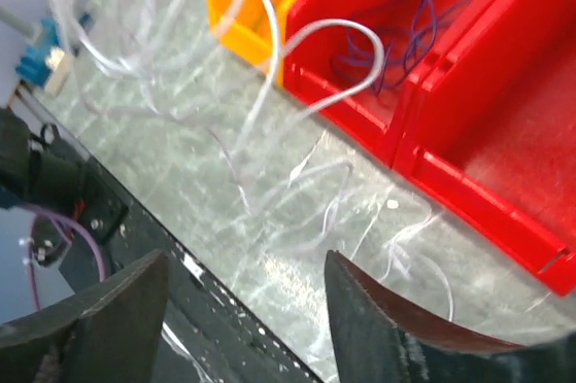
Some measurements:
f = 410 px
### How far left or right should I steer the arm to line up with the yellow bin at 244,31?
The sideways correction needed to align the end effector with the yellow bin at 244,31 is 1.1 cm to the left.

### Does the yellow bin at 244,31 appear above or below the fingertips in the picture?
In the picture, the yellow bin at 244,31 is above the fingertips.

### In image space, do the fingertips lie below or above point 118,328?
In the frame, the fingertips are above point 118,328.

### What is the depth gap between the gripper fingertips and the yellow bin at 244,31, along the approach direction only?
Ignoring sideways offset, the yellow bin at 244,31 is ahead of the fingertips along the gripper's pointing direction by 26.9 cm.

